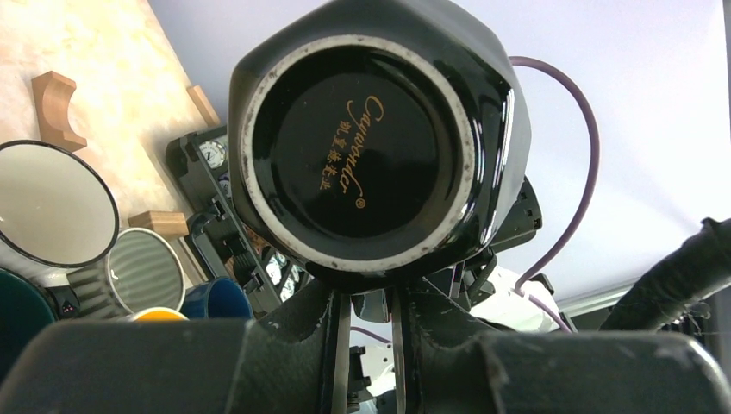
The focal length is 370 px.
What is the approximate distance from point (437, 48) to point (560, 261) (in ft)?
2.901

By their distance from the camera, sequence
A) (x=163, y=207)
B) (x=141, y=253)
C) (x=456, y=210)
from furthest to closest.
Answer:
1. (x=163, y=207)
2. (x=141, y=253)
3. (x=456, y=210)

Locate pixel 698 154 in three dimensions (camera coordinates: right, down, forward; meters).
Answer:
(0.672, -0.107, 0.756)

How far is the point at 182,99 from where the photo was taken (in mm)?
622

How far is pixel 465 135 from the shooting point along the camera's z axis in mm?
78

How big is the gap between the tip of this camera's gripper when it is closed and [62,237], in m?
0.256

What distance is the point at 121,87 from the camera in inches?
19.29

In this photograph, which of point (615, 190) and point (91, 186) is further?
point (615, 190)

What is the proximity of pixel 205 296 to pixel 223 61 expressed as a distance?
0.514 m

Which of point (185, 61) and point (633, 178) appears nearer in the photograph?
point (185, 61)

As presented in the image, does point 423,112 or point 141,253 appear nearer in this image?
point 423,112

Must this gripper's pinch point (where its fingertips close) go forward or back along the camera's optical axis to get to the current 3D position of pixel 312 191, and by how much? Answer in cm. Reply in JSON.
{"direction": "back", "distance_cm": 6.0}

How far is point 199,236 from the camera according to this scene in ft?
1.613

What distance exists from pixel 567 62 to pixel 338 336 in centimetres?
77.7

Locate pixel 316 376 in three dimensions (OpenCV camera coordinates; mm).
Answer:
(-10, 31, 69)

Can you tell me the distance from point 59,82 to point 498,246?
1.499ft

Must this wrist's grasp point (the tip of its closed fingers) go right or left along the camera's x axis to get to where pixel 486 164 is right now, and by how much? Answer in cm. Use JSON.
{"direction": "right", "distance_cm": 2.5}

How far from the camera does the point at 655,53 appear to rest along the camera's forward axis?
69.3 centimetres

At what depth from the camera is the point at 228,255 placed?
0.540 m

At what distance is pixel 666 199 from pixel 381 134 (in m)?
0.946

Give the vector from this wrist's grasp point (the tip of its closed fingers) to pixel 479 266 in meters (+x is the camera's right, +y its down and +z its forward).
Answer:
(0.103, 0.037, 0.205)

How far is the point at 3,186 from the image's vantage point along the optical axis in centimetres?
24.7

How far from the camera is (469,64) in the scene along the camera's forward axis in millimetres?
78

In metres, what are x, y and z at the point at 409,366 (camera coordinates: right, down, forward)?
(0.009, 0.038, 0.088)

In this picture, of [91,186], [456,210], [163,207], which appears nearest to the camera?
[456,210]

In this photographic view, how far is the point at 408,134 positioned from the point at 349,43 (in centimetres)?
2.3

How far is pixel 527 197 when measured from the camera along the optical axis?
0.294 m
